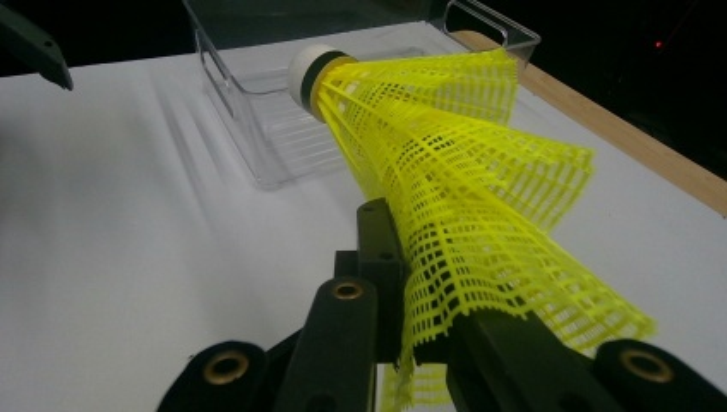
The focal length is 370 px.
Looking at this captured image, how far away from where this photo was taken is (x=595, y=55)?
4.264 feet

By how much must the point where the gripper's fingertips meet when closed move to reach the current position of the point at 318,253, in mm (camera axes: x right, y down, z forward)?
(-37, 23, 123)

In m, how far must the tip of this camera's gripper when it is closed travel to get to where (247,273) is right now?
0.136

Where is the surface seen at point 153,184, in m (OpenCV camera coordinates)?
(-0.146, -0.015, 0.260)

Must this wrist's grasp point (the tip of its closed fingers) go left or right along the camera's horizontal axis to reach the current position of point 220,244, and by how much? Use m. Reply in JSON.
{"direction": "left", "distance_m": 0.098}

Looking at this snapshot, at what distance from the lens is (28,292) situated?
0.197 metres

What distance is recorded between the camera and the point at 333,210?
262 millimetres

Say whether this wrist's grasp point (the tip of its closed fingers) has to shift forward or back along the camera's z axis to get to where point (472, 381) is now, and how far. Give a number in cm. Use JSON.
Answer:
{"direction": "back", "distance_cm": 4.7}

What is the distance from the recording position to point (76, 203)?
0.241m

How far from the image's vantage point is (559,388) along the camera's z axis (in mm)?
49

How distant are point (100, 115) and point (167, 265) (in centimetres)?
16.9

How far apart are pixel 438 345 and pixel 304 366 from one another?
3.0 cm

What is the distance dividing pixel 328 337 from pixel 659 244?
309mm

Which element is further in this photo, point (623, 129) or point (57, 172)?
point (623, 129)

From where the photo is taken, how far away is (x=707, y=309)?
238 millimetres

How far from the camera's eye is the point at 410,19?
1.614 feet

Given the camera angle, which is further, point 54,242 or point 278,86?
point 278,86

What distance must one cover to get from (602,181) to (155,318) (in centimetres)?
34.5

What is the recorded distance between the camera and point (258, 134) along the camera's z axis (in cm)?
22.9

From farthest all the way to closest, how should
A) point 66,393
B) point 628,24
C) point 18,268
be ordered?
point 628,24
point 18,268
point 66,393

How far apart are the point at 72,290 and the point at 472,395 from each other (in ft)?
0.734

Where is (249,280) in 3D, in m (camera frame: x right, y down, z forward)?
(-0.066, 0.044, 0.217)

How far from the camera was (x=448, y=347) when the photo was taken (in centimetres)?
7.1

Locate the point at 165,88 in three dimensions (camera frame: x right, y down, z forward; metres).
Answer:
(-0.180, -0.107, 0.338)

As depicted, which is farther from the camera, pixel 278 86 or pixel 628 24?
pixel 628 24

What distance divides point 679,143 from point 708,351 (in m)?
1.728

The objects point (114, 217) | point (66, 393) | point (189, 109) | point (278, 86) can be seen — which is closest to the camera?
point (66, 393)
